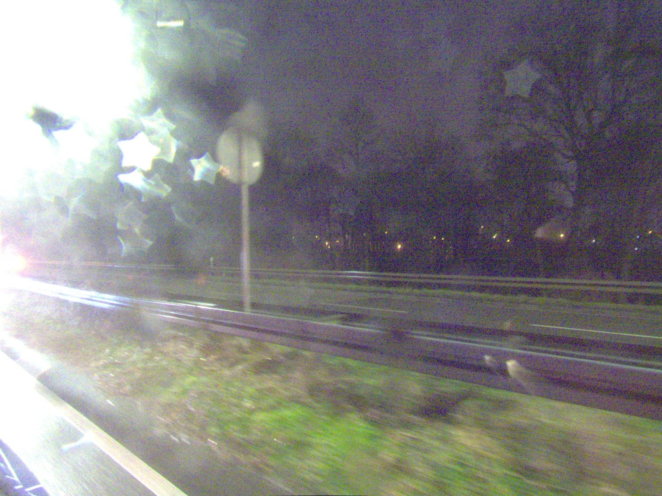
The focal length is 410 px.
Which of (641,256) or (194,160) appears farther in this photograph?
(194,160)

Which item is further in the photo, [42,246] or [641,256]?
[42,246]

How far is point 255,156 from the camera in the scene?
549cm

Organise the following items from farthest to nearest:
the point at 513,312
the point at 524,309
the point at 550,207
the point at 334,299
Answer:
the point at 550,207 > the point at 334,299 > the point at 524,309 > the point at 513,312

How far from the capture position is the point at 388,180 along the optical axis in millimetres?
33173

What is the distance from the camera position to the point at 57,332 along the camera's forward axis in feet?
25.0

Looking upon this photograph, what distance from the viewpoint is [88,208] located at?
4802 cm

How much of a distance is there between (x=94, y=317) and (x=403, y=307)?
7650 millimetres

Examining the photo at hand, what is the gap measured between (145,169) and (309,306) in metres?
65.5

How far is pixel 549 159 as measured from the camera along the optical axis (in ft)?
77.5

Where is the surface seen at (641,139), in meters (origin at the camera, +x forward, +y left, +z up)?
(17.10, -12.80, 4.36)

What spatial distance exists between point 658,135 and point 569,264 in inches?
468

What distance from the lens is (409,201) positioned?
34.7 meters

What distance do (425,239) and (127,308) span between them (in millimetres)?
25291

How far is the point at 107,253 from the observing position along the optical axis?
47272 millimetres

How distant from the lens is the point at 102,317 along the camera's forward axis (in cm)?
782

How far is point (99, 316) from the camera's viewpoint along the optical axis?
790cm

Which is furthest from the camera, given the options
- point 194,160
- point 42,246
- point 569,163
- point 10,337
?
point 42,246

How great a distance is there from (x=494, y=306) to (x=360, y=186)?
35.4m

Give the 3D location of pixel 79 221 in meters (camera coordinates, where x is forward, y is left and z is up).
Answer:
(47.49, 29.02, 2.99)

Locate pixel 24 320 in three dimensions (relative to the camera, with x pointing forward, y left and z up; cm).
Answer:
(900, 672, -154)

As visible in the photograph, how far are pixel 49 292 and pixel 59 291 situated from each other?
622 mm

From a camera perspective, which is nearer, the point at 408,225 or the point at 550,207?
the point at 550,207
